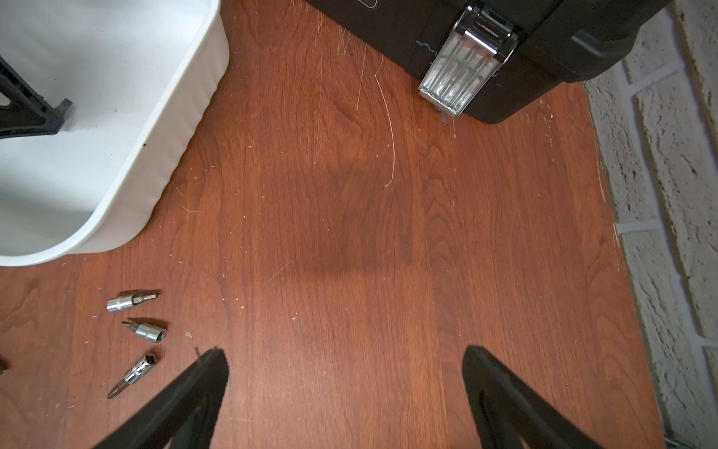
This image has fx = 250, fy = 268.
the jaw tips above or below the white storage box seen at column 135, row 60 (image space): below
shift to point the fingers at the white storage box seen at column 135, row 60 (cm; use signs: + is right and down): [-20, -11]
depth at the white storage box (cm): 24
